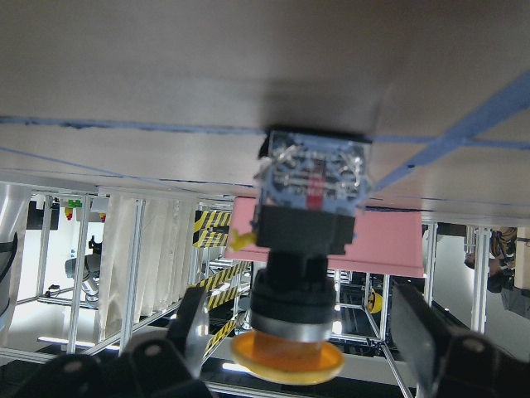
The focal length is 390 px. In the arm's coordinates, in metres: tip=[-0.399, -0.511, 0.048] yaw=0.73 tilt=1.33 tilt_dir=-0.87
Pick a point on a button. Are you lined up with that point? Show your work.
Button: pixel (290, 356)
Going straight down, the gripper lands at: (311, 153)
Gap right in the picture ≈ -0.003 m
Gap up in the picture ≈ 0.031 m, after correcting for the viewing angle (in raw pixels, the point is below the landing spot)
Picture right, in the arm's axes = (cos(yaw), sin(yaw)) = (cos(0.73), sin(0.73)) = (0.745, 0.667)
Picture up, in the arm's axes = (-sin(yaw), cos(yaw)) = (-0.667, 0.745)
Move = gap right · picture right + gap up · picture up = -0.003 · (0.745, 0.667) + 0.031 · (-0.667, 0.745) = (-0.023, 0.021) m
New position = tip + move = (-0.399, -0.511) + (-0.023, 0.021) = (-0.422, -0.490) m
Length of the move = √((-0.023)² + 0.021²) = 0.031 m
Lined up (within 0.02 m)? 0.031 ≥ 0.02, so no
